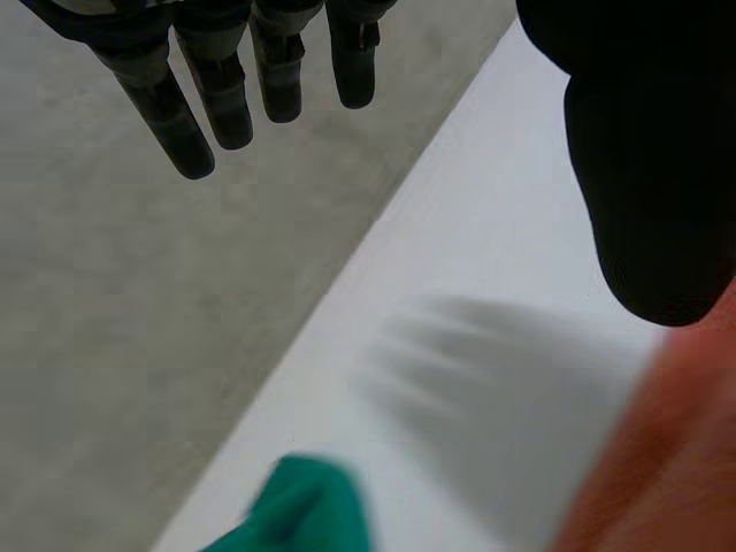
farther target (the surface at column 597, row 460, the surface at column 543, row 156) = The surface at column 543, row 156
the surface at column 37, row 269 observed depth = 40 cm
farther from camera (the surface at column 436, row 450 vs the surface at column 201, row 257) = The surface at column 201, row 257
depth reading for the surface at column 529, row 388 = 21 cm
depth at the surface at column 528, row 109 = 39 cm
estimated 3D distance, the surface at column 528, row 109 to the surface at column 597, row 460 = 32 cm
